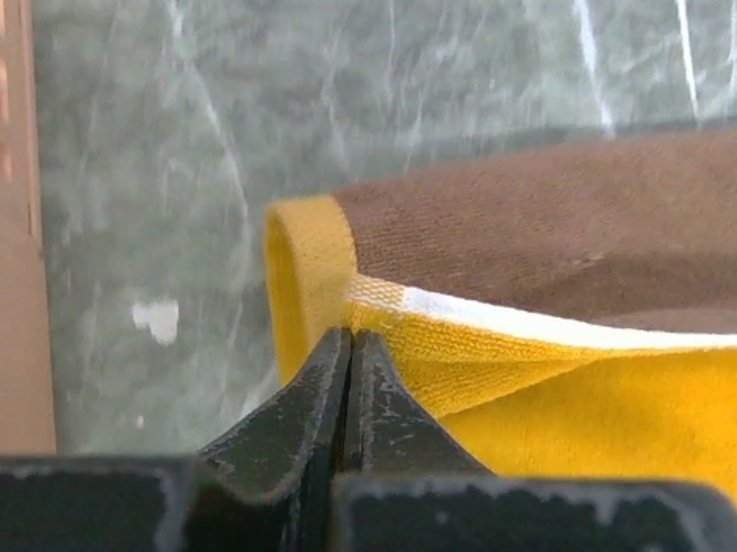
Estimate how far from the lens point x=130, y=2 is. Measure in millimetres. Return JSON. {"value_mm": 190}
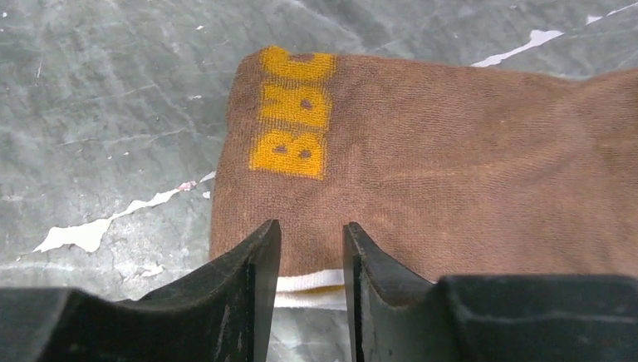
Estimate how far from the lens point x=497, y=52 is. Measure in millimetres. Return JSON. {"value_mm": 219}
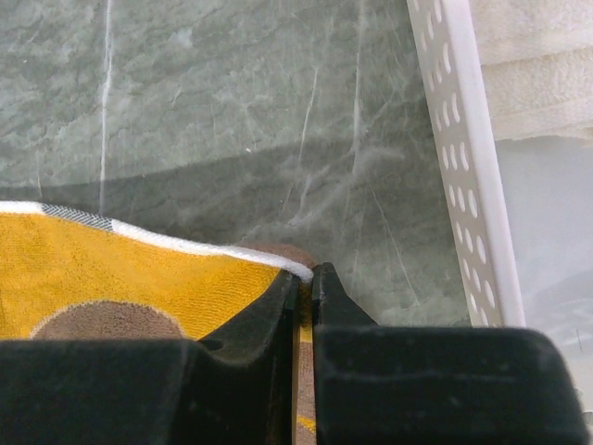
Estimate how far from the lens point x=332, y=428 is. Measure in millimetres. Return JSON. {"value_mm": 29}
